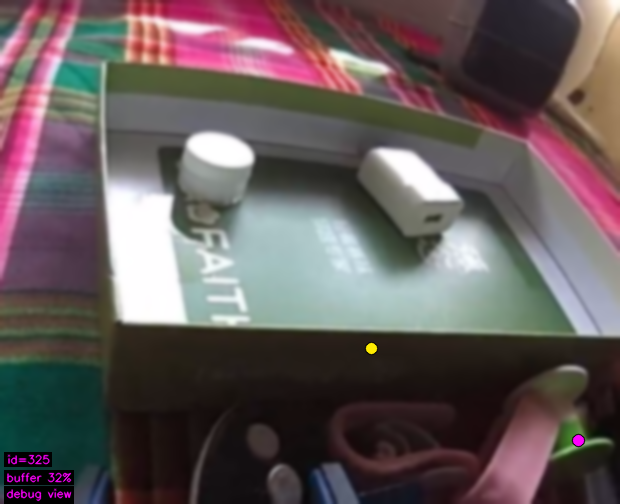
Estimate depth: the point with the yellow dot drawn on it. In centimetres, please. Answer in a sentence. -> Its depth is about 13.3 centimeters.
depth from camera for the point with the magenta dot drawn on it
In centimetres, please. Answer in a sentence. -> The camera is 15.0 centimeters from the point with the magenta dot drawn on it.
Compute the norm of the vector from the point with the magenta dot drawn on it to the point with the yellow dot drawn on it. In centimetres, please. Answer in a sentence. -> The distance is about 8.3 centimeters.
